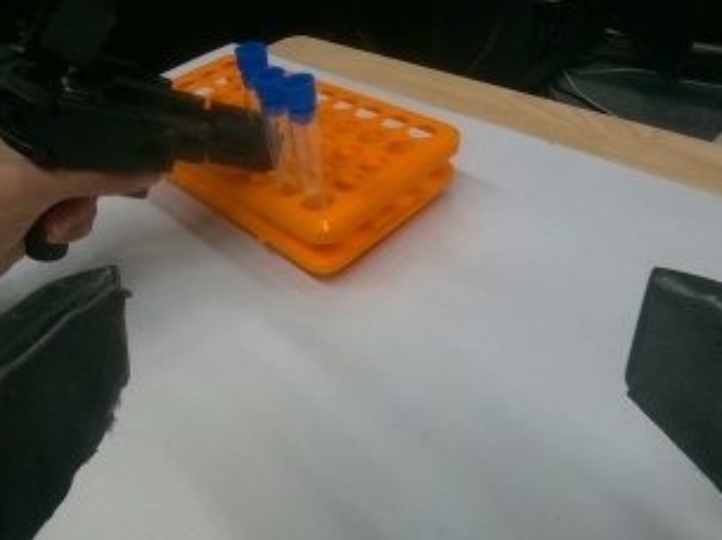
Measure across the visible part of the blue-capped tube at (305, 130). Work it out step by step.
Real span ≈ 7.0 cm
Edge pixels: (298, 73), (316, 210)
Apparent span = √((316 − 298)² + (210 − 73)²) = 138 px
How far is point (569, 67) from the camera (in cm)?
180.3
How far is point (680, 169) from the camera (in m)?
0.369
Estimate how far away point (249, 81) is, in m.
0.249
